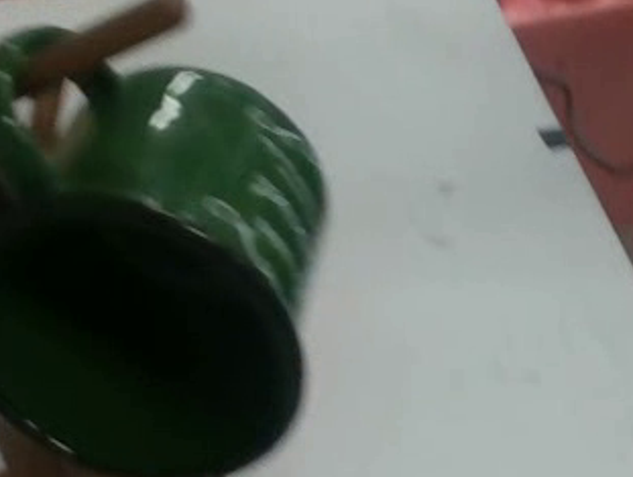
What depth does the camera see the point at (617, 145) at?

140.1 cm

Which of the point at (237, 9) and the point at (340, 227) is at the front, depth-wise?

The point at (340, 227)

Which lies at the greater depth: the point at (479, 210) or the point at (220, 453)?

The point at (479, 210)

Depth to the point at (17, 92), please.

29.0 cm

